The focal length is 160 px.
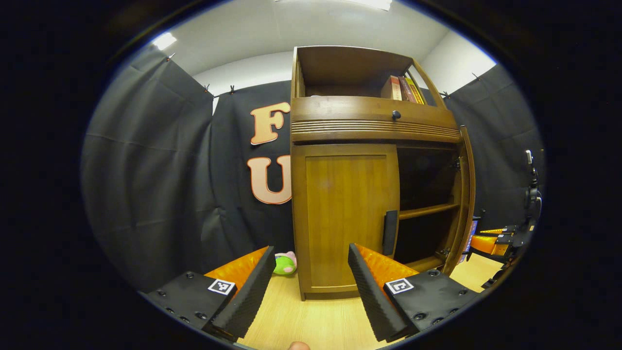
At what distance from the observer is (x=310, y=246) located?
1.239 feet

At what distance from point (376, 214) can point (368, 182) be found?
3.92 inches

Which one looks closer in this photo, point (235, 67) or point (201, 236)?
point (201, 236)

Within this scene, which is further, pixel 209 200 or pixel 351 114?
pixel 209 200

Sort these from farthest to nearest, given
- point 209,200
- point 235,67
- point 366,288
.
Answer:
point 235,67
point 209,200
point 366,288

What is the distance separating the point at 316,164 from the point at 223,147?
844 millimetres

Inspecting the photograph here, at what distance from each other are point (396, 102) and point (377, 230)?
0.420 metres

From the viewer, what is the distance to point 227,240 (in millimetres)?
851

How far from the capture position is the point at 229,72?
3.741 feet

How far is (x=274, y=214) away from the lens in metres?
0.931

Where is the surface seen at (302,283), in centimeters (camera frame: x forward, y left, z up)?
(37.6, 2.4, -37.7)

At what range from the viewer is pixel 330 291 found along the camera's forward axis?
364 mm

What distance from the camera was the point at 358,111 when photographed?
0.363 metres

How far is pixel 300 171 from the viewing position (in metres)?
0.383

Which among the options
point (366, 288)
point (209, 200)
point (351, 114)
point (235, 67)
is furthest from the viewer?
point (235, 67)

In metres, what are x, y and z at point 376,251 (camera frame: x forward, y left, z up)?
(0.362, -0.188, -0.236)

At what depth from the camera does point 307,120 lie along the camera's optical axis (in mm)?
371

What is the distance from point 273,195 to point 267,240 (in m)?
0.369

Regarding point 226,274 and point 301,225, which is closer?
point 226,274

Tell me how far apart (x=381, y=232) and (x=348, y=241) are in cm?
9.5

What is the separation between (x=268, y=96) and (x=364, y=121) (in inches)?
36.10

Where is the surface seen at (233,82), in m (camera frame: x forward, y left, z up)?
(1.085, 0.721, 1.012)

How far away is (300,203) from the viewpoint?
38.1 cm
